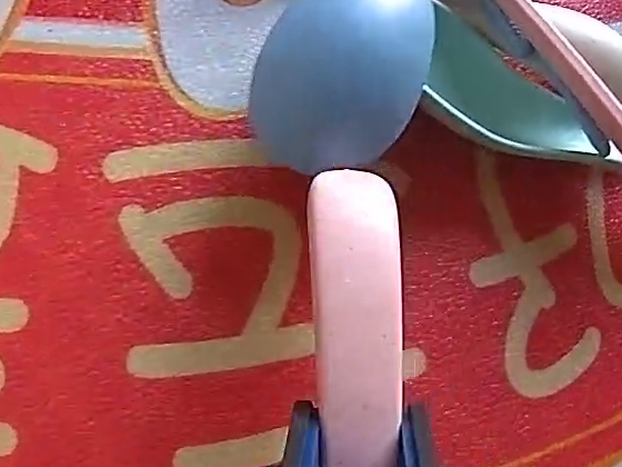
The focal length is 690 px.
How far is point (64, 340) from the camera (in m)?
0.136
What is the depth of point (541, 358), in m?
0.174
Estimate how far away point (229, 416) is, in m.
0.145
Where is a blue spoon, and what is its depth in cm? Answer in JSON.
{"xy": [339, 75], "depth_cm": 13.9}
